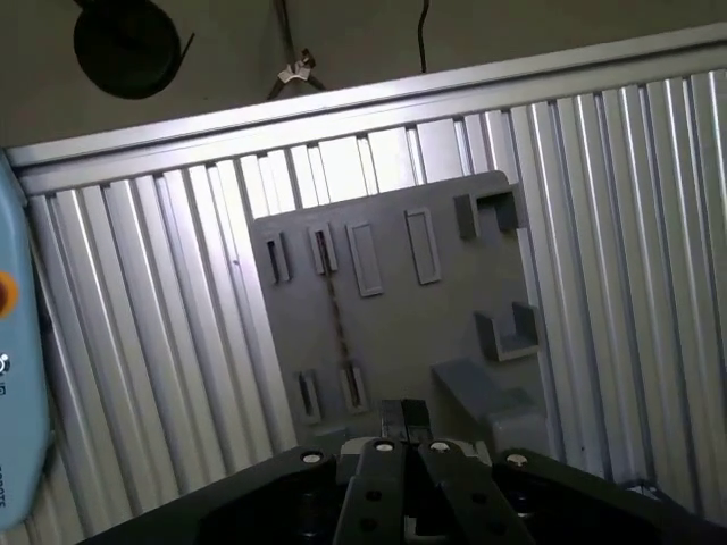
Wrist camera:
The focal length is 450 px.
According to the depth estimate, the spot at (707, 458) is 40.1 cm from the camera.
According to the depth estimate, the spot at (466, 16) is 110.8 cm from the camera.
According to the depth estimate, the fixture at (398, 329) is 35.7 cm from the camera.
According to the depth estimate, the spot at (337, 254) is 34.5 cm from the camera.
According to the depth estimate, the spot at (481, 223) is 35.7 cm from the camera.
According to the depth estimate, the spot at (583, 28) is 114.3 cm from the camera.
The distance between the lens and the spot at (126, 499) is 35.3 cm.
